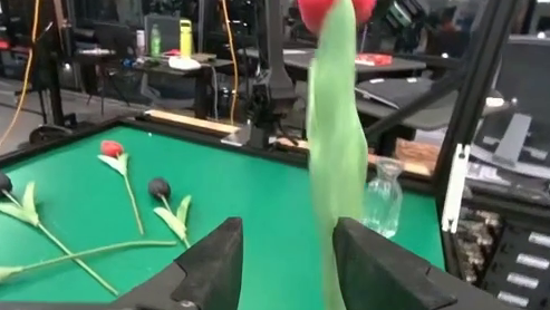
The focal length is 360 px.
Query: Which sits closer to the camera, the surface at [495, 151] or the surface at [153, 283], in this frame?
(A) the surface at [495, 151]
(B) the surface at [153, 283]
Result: B
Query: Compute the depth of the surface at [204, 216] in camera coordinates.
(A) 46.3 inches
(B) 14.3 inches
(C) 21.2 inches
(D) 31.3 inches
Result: C
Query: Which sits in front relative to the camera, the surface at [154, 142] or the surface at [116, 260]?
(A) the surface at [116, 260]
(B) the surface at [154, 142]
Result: A
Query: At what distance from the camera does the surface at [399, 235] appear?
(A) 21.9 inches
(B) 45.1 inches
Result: A
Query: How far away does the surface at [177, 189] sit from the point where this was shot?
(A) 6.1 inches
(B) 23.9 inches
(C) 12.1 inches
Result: B
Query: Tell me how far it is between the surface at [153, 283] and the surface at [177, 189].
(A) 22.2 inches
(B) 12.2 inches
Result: A
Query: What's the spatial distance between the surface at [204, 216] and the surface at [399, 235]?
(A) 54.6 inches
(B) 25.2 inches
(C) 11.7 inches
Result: C
